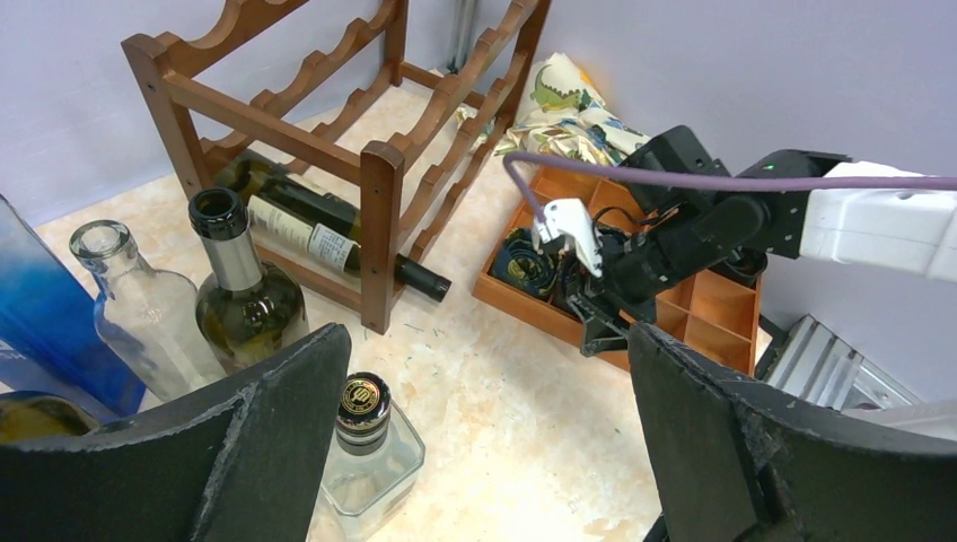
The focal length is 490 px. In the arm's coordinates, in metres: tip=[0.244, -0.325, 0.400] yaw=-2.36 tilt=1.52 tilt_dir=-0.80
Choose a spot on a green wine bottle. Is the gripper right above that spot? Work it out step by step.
Green wine bottle: at (37, 414)
Going straight down, the gripper lands at: (407, 539)
Error right in the picture ~ -0.226 m
Error up in the picture ~ 0.027 m
Picture right, in the arm's axes = (cos(yaw), sin(yaw)) = (cos(-2.36), sin(-2.36)) = (-0.710, -0.704)
Picture up, in the arm's axes = (-sin(yaw), cos(yaw)) = (0.704, -0.710)
Move = error right * picture right + error up * picture up = -0.226 * (-0.710, -0.704) + 0.027 * (0.704, -0.710) = (0.179, 0.140) m
New position = tip + move = (0.244, -0.325) + (0.179, 0.140) = (0.423, -0.185) m
Length of the move = sqrt(0.179**2 + 0.140**2) = 0.227 m
Lined up (within 0.02 m)? 0.227 >= 0.02, so no
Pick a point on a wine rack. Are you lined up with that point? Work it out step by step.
Wine rack: at (167, 59)
Going straight down, the gripper lands at: (407, 539)
Error right in the picture ~ -0.230 m
Error up in the picture ~ 0.282 m
Picture right, in the arm's axes = (cos(yaw), sin(yaw)) = (cos(-2.36), sin(-2.36)) = (-0.710, -0.704)
Picture up, in the arm's axes = (-sin(yaw), cos(yaw)) = (0.704, -0.710)
Move = error right * picture right + error up * picture up = -0.230 * (-0.710, -0.704) + 0.282 * (0.704, -0.710) = (0.362, -0.038) m
New position = tip + move = (0.244, -0.325) + (0.362, -0.038) = (0.606, -0.363) m
Length of the move = sqrt(0.362**2 + (-0.038)**2) = 0.364 m
Lined up (within 0.02 m)? 0.364 >= 0.02, so no
